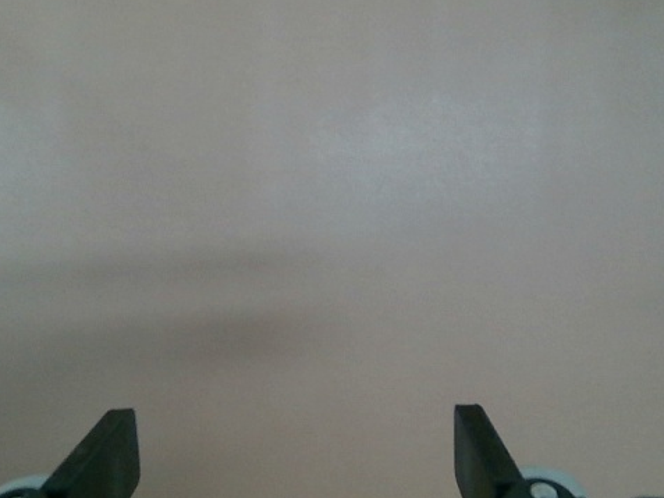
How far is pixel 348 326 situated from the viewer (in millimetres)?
631

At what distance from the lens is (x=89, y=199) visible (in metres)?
0.611

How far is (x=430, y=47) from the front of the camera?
1.957 ft

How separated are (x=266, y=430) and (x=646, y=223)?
50.6cm

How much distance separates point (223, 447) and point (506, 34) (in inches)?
22.79

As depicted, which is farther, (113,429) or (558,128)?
(558,128)

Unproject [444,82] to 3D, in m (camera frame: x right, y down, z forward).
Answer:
(0.128, -0.189, 0.601)

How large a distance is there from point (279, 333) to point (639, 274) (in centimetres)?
42.7

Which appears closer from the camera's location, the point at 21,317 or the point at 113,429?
the point at 113,429

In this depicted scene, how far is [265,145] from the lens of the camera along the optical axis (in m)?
0.607

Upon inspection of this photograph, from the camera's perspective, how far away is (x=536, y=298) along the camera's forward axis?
63.1 centimetres

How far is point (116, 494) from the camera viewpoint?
0.138 metres

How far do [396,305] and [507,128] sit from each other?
0.787ft

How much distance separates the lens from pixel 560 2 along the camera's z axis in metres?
0.592

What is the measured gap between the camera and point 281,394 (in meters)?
0.639

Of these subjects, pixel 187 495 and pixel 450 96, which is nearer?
pixel 450 96

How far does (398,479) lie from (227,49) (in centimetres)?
53.9

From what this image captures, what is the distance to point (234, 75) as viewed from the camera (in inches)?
23.53

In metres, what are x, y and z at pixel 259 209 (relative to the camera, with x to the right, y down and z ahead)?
(-0.082, -0.046, 0.615)

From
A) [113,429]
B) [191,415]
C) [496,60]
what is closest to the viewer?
[113,429]

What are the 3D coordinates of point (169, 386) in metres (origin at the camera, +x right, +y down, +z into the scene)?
(-0.189, 0.159, 0.635)

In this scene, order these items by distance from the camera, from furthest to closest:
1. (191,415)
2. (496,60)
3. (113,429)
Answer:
(191,415) > (496,60) > (113,429)

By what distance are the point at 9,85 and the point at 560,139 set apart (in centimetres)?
63.1
